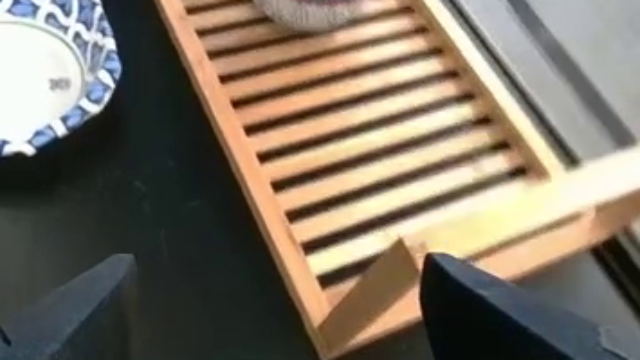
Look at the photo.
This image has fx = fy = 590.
How far from the camera would you say the point at (139, 152) is? Give it in millimetres. -> 445
Tell me the depth offset from the point at (464, 56) to the point at (626, 99). Give it in millimetres. -> 1381
closer to camera: the point at (437, 306) or the point at (197, 80)? -> point at (437, 306)
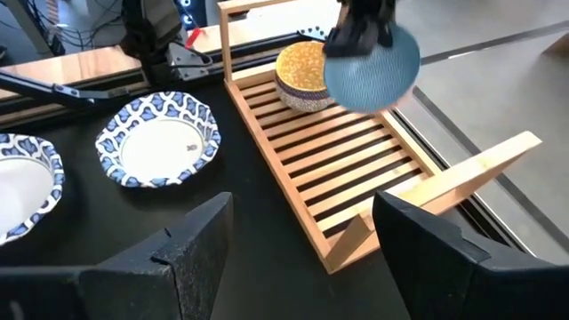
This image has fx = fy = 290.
How far from the camera would you say the point at (153, 100) is? Give it in millimetres. -> 509
Tell me the depth offset from the point at (196, 156) to the point at (508, 52). Give it in millimetres. -> 1857
closer to camera: the point at (461, 182) or the point at (380, 226)? -> point at (380, 226)
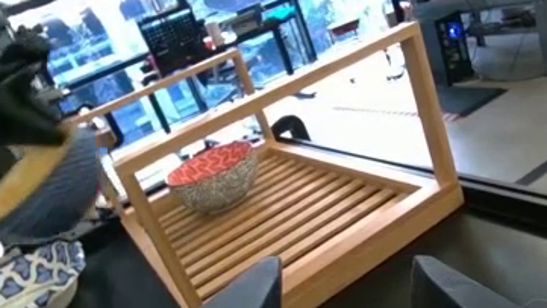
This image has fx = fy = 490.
How far from the camera would you say the point at (26, 70) is? Give it in millimetres. -> 490
Tell me the depth offset from the point at (420, 73) to the point at (376, 0). Give it in millimetres. -> 4320
closer to camera: the point at (544, 273) or the point at (267, 2)? -> point at (544, 273)
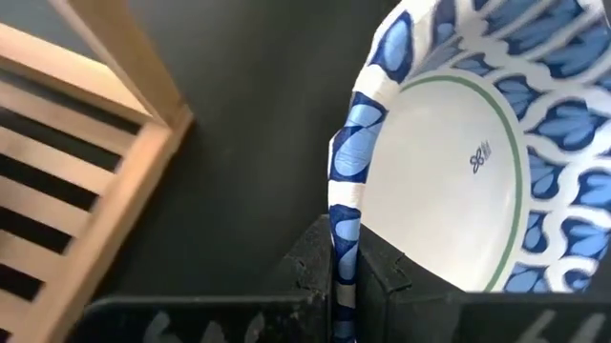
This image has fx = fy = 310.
How far from the camera would you say the point at (159, 43) is? Give it in millimetres. -> 220
Tell me the depth offset from the point at (529, 49) to the point at (52, 81). Give it in millimetres. -> 62
closer to camera: the point at (471, 321) or the point at (501, 30)? -> point at (471, 321)
